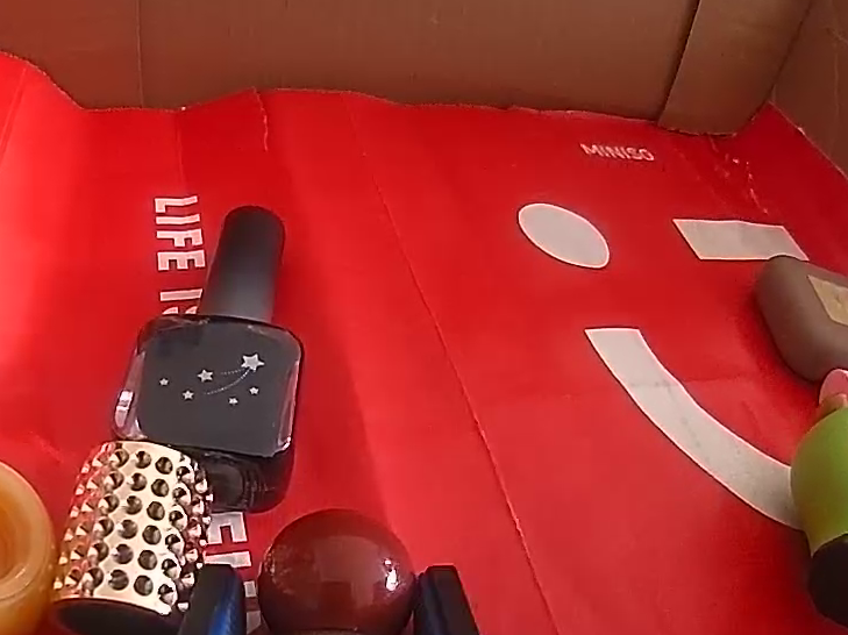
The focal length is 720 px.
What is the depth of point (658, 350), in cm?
18.6
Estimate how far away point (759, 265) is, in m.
0.229
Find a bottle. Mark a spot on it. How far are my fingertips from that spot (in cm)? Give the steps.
Where the fingertips would meet: pixel (323, 594), depth ≈ 13.1 cm
Bottle: pixel (211, 385), depth ≈ 13.4 cm
Forward = object depth - fingertip depth = 13.4 - 13.1 = 0.3 cm
Right of the fingertips ≈ -2.1 cm
Down from the fingertips ≈ -3.9 cm
Total distance = √(forward² + right² + down²) = √(0.3² + (-2.1)² + (-3.9)²) = 4.4 cm
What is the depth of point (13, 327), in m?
0.152
